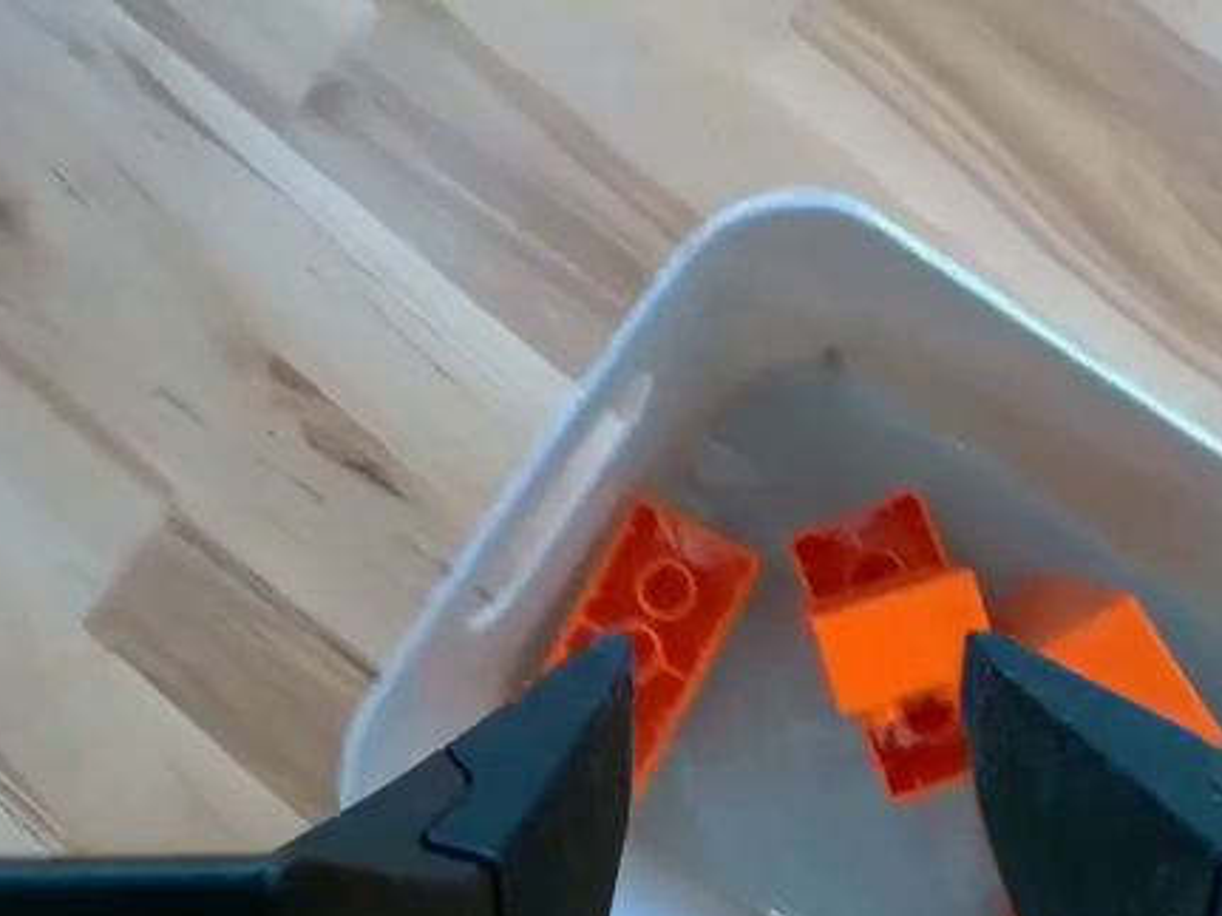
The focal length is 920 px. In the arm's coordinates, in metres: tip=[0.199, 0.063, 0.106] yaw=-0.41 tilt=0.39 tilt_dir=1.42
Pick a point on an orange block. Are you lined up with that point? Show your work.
Orange block: at (667, 585)
Going straight down, the gripper lands at: (812, 619)
Error right in the picture: about -0.032 m
Error up in the picture: about 0.004 m
Picture right, in the arm's axes = (cos(yaw), sin(yaw)) = (cos(-0.41), sin(-0.41)) = (0.917, -0.399)
Picture up, in the arm's axes = (-sin(yaw), cos(yaw)) = (0.399, 0.917)
Move = error right * picture right + error up * picture up = -0.032 * (0.917, -0.399) + 0.004 * (0.399, 0.917) = (-0.028, 0.016) m
Goal = tip + move = (0.199, 0.063) + (-0.028, 0.016) = (0.171, 0.079) m
Distance to move = sqrt((-0.028)^2 + 0.016^2) = 0.032 m
Lined up (within 0.02 m)? 0.032 >= 0.02, so no
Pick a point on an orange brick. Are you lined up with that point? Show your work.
Orange brick: at (888, 633)
Going straight down, the gripper lands at: (812, 619)
Error right in the picture: about 0.014 m
Error up in the picture: about -0.003 m
Picture right, in the arm's axes = (cos(yaw), sin(yaw)) = (cos(-0.41), sin(-0.41)) = (0.917, -0.399)
Picture up, in the arm's axes = (-sin(yaw), cos(yaw)) = (0.399, 0.917)
Move = error right * picture right + error up * picture up = 0.014 * (0.917, -0.399) + (-0.003) * (0.399, 0.917) = (0.012, -0.008) m
Goal = tip + move = (0.199, 0.063) + (0.012, -0.008) = (0.211, 0.055) m
Distance to move = sqrt(0.012^2 + (-0.008)^2) = 0.014 m
Lined up (within 0.02 m)? 0.014 < 0.02, so yes
